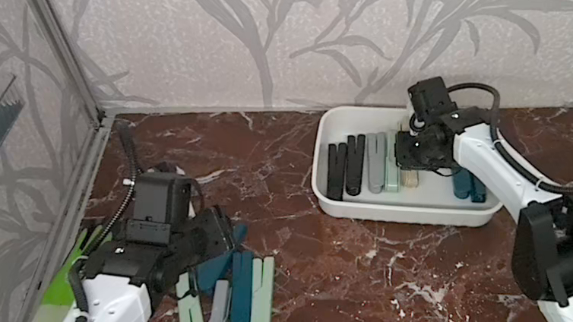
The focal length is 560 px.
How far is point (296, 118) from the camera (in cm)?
122.8
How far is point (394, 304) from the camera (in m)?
0.95
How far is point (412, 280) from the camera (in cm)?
97.4
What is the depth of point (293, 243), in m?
1.02
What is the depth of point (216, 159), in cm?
115.0
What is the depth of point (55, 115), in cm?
112.6
